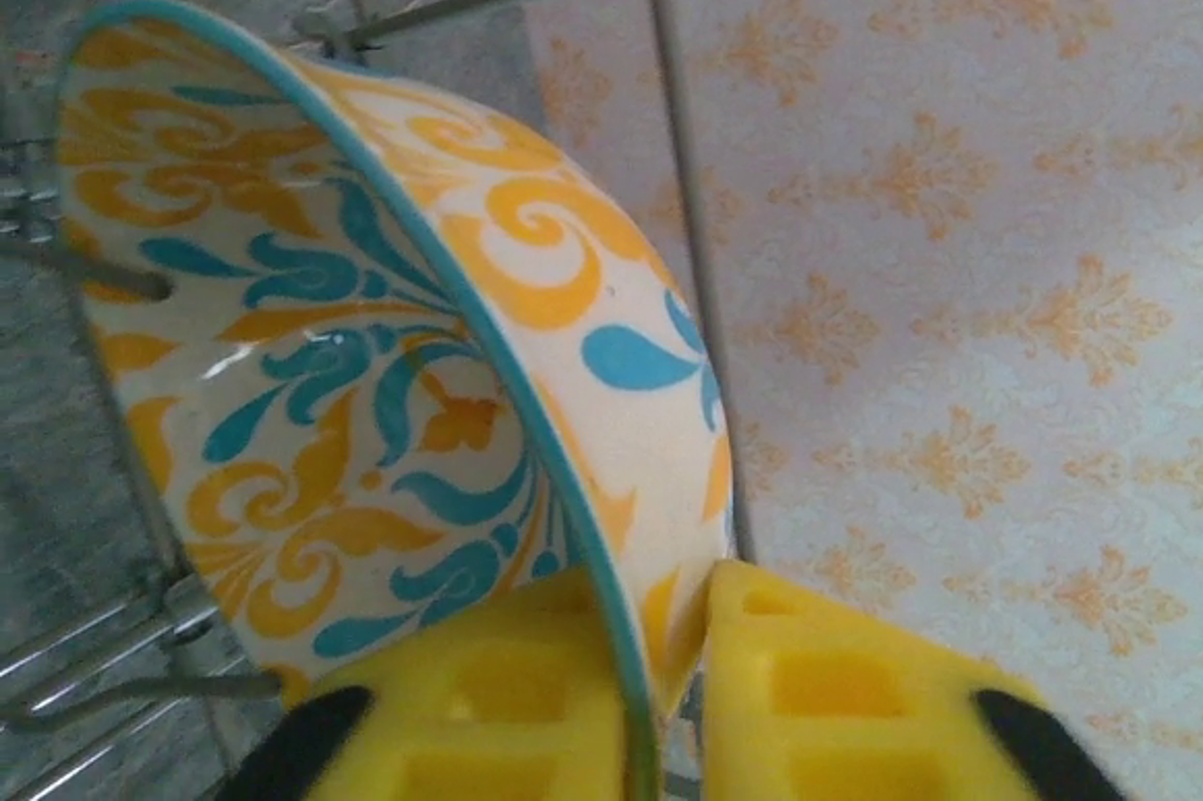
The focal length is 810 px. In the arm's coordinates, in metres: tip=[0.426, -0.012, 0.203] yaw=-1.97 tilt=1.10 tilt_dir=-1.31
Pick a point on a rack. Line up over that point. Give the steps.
Rack: pixel (52, 706)
Going straight down, the gripper lands at: (284, 538)
Error right in the picture ≈ 0.011 m (measured in the arm's xy plane; from this camera angle, the point appears left of the landing spot)
Error up in the picture ≈ -0.052 m
Picture right, in the arm's axes = (cos(yaw), sin(yaw)) = (cos(-1.97), sin(-1.97)) = (-0.389, -0.921)
Picture up, in the arm's axes = (-sin(yaw), cos(yaw)) = (0.921, -0.389)
Move = error right × picture right + error up × picture up = 0.011 × (-0.389, -0.921) + (-0.052) × (0.921, -0.389) = (-0.052, 0.010) m
Target = tip + move = (0.426, -0.012) + (-0.052, 0.010) = (0.374, -0.002) m
Length of the move = √((-0.052)² + 0.010²) = 0.053 m
Lined up already (within 0.02 m)? 0.053 ≥ 0.02, so no
